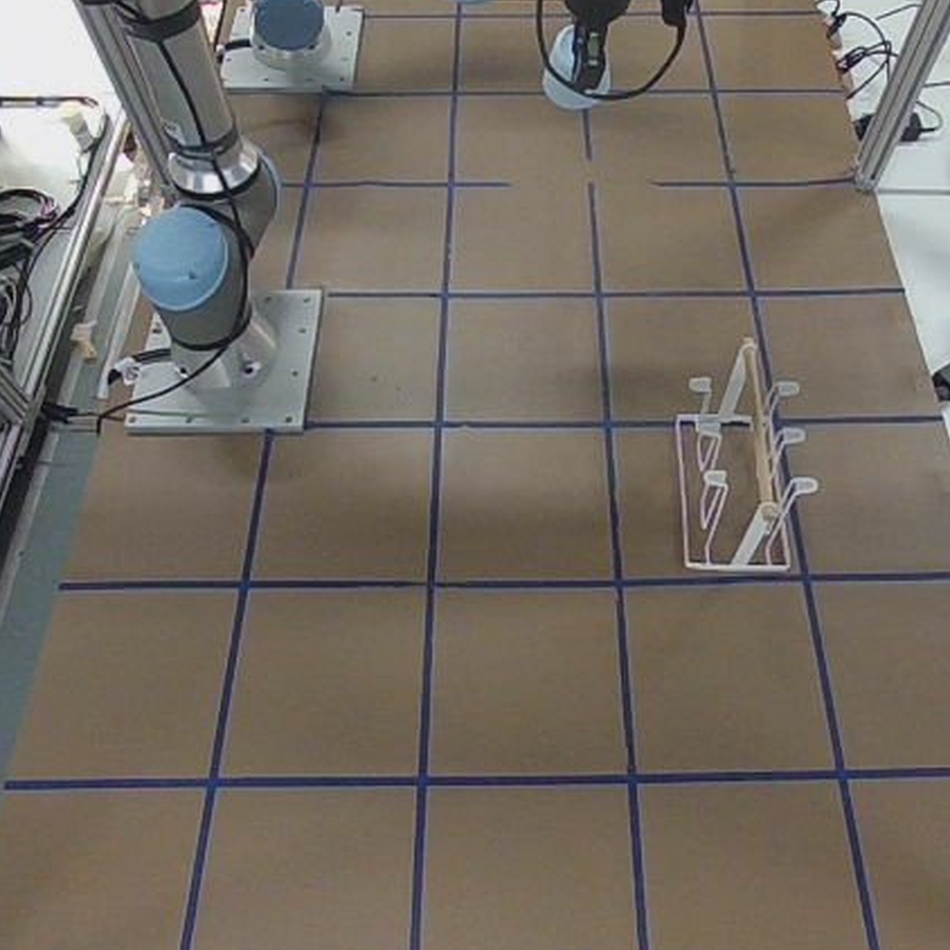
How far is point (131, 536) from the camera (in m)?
1.10
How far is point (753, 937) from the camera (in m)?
0.87
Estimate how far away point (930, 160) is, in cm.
155.8
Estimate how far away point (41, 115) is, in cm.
250.1
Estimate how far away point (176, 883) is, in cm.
89.7
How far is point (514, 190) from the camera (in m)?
1.41
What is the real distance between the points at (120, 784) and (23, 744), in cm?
12.9
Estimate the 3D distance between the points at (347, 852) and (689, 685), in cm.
43.4
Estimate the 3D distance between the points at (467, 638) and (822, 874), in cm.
47.2
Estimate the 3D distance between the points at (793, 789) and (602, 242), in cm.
85.7
